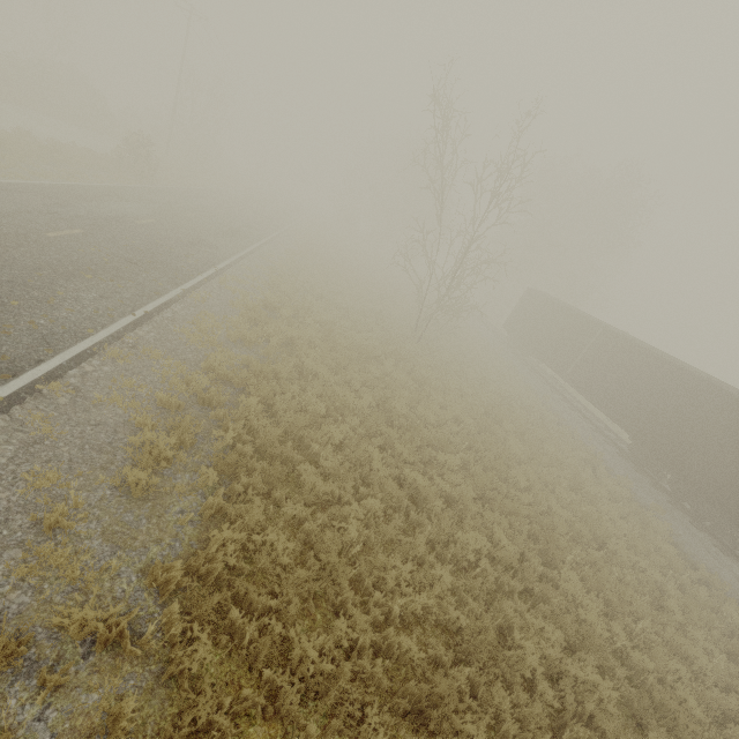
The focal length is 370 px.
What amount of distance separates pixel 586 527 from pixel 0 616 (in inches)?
494

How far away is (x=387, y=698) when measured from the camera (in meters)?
4.94

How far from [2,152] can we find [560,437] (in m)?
27.0

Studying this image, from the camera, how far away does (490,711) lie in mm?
5027

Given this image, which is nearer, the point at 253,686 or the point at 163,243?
the point at 253,686

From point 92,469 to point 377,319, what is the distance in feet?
51.2

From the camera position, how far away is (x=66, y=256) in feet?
33.2

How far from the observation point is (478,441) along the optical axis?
12.0 meters

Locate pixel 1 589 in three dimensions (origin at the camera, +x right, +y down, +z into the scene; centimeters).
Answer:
(-394, 235, 396)

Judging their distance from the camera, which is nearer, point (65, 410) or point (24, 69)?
point (65, 410)

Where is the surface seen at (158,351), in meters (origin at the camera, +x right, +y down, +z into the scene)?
(-5.05, -0.43, 8.85)

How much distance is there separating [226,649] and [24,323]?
7.20 metres

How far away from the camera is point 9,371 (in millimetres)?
6184

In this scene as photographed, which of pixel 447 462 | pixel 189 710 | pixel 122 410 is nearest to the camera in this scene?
pixel 189 710

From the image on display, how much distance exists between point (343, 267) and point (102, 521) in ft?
82.4

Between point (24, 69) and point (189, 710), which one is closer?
point (189, 710)

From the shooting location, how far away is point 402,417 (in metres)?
11.5

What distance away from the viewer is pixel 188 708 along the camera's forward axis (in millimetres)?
3898

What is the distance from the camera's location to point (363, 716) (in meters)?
4.64

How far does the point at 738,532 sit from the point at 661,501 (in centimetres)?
239

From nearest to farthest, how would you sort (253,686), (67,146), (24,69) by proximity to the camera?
(253,686)
(67,146)
(24,69)
